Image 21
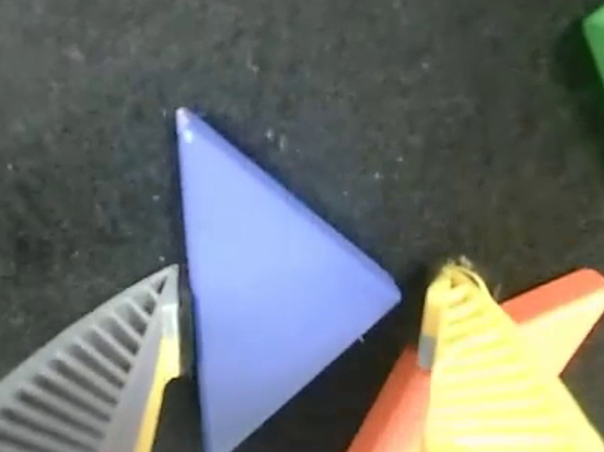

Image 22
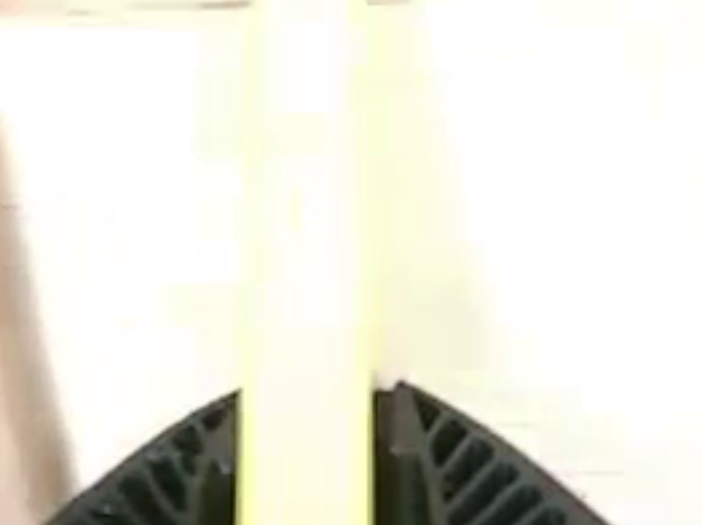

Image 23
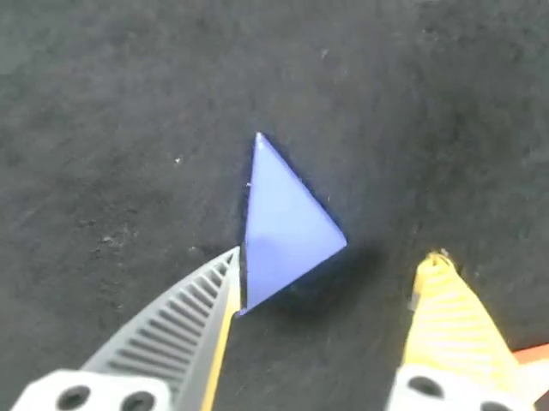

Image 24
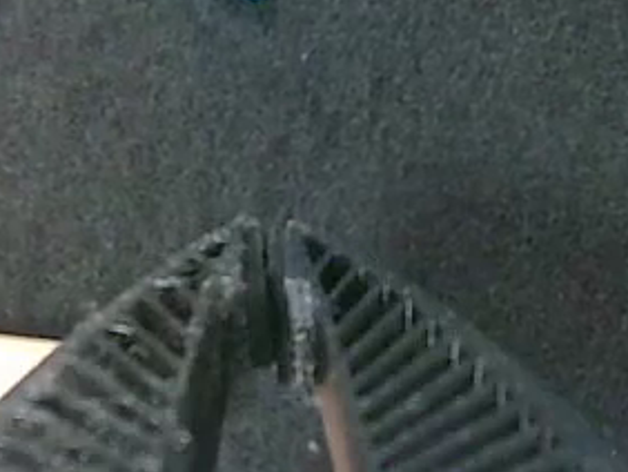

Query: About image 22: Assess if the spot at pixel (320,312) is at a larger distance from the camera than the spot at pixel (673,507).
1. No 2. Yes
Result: 1.
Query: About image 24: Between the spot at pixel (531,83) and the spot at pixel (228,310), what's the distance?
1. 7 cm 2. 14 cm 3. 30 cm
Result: 1.
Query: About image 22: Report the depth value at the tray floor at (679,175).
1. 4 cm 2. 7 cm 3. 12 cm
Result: 3.
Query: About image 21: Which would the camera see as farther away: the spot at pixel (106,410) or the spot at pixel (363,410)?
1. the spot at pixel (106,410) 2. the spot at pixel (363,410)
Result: 2.
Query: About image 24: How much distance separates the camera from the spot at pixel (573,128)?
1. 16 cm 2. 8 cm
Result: 1.
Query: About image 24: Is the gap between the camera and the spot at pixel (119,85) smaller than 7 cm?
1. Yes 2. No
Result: 2.
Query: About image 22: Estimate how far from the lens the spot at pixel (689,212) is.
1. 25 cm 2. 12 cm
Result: 2.
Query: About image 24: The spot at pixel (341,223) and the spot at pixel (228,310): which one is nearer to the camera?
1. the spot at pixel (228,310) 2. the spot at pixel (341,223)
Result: 1.
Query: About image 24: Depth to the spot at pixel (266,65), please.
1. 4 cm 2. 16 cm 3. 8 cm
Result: 2.
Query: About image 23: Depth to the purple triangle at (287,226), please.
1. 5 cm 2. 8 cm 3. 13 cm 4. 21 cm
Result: 3.
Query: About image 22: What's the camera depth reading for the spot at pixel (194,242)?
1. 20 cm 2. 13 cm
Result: 2.
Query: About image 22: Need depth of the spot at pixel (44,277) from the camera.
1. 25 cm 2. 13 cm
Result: 2.
